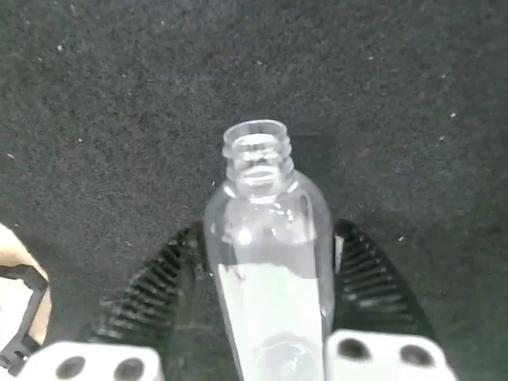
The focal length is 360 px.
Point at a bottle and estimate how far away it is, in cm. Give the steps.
Position in the image: (268, 230)
Opposite edges: (207, 251), (332, 249)
Size in the image = √((332 - 207)² + (251 - 249)²) = 125 px
Actual size ≈ 4.2 cm
Depth = focal length · actual size / size in the image = 360 · 4.2 / 125 = 12.1 cm
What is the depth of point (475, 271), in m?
0.134
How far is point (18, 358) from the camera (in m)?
0.214
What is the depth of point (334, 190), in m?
0.128
